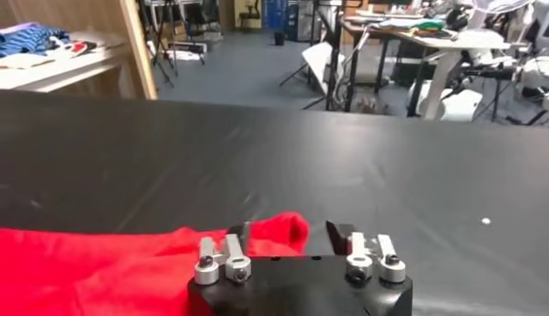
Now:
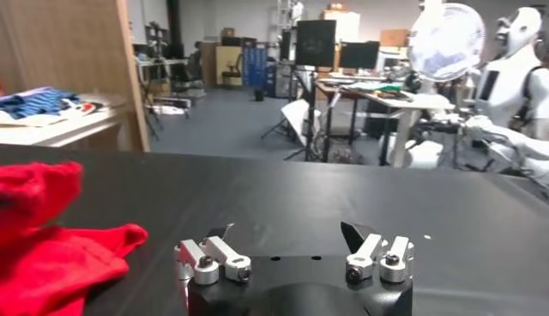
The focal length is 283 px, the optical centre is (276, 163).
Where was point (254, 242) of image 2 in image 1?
[243, 218]
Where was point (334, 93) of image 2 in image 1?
[361, 32]
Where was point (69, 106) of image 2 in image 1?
[57, 46]
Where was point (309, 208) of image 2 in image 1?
[321, 173]
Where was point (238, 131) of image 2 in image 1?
[255, 78]
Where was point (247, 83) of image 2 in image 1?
[267, 26]
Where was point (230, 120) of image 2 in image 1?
[247, 66]
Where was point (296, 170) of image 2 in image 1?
[312, 121]
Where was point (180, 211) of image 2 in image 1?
[155, 174]
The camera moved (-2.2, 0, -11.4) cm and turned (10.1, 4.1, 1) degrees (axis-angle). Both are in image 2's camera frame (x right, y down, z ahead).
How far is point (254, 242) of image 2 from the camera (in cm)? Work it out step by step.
Same point in image 1: (243, 218)
Lens distortion: small
With the camera's turn undone = (243, 218) rotated by (-10.1, -4.1, -1) degrees = (221, 274)
Shift in x = 221 - 254 = -33 px
Pixels from centre = 221 - 276 = -55 px
Depth = (focal length * move right - pixels from centre * move ahead) / shift = (283 * (-2.2) - (-55) * (-11.4)) / (-33) = (-622.6 - 627) / (-33) = -1249.6 / (-33) = 37.9 cm
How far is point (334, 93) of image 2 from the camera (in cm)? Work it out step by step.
Same point in image 1: (361, 32)
Lens distortion: small
With the camera's turn undone = (361, 32) rotated by (-10.1, -4.1, -1) degrees = (333, 89)
Shift in y = 89 - 93 = -4 px, too small to triangulate
Depth: about 212.2 cm
